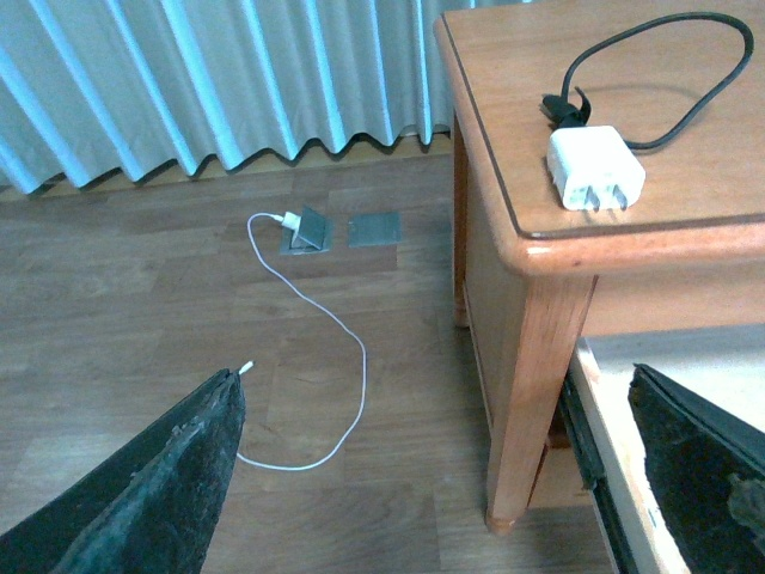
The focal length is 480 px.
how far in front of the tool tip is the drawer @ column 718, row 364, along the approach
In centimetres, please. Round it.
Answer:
I'd say 24 centimetres.
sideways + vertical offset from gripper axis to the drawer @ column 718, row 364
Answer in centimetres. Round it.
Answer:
It's 28 centimetres right and 18 centimetres down in the gripper's frame.
